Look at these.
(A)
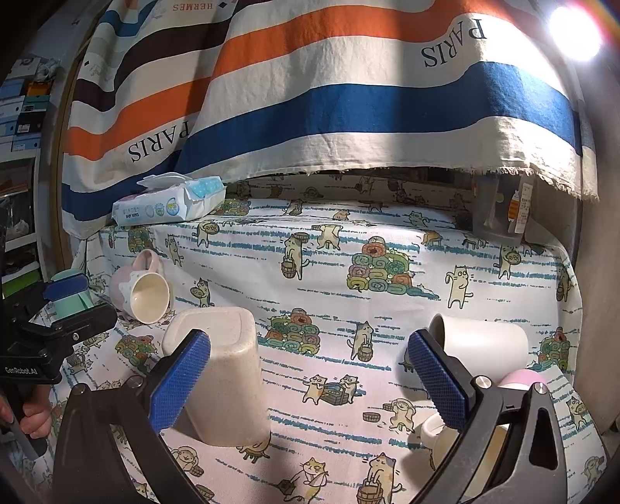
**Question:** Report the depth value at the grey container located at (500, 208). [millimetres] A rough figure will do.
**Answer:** 203

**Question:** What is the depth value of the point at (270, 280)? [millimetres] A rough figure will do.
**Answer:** 295

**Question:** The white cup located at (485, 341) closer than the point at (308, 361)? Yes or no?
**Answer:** yes

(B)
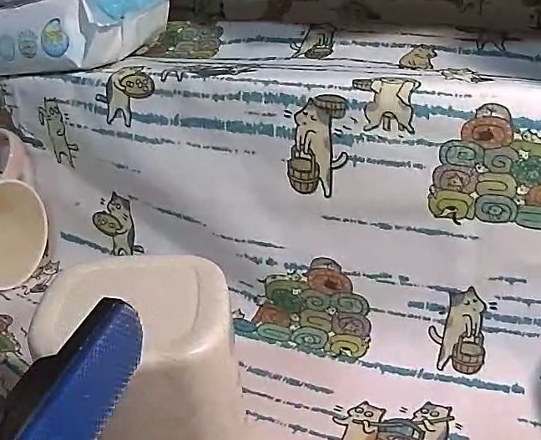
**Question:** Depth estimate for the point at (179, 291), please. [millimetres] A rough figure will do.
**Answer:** 168

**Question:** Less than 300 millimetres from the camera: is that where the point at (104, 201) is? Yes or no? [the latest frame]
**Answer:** no

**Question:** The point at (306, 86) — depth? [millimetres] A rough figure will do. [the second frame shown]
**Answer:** 269

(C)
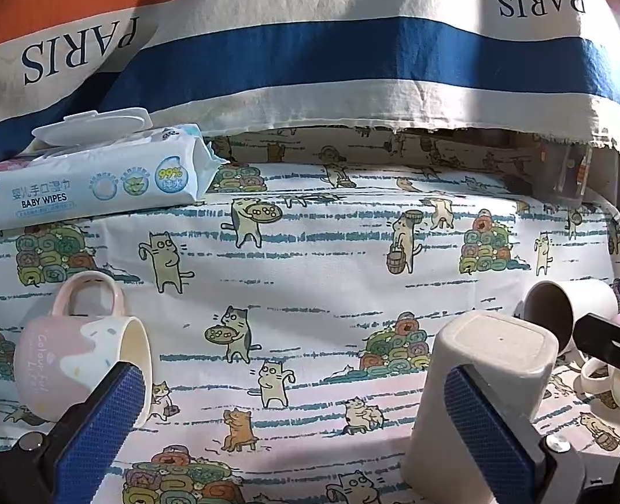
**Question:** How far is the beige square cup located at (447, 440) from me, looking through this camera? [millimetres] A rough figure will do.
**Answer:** 159

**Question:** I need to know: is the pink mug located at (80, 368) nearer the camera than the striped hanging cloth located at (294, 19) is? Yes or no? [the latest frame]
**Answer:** yes

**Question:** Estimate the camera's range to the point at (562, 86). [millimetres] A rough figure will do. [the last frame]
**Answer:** 286

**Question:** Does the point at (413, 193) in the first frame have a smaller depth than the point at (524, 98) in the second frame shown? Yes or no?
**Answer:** no

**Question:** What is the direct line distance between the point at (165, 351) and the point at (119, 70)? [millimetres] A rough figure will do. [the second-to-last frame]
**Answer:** 238

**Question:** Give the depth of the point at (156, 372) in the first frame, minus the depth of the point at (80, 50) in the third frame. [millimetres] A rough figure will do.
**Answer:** -158

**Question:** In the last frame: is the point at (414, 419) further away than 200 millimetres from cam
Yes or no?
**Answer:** yes

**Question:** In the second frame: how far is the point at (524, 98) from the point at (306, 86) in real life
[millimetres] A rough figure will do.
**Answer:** 116

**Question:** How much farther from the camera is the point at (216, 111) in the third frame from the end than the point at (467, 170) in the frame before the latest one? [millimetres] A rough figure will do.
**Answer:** 46

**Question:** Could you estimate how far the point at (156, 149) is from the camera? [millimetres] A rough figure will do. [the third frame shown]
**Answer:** 229

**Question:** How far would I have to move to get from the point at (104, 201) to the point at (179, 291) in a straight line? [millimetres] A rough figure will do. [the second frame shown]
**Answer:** 216

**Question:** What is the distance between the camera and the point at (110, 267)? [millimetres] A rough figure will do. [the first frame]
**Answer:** 397

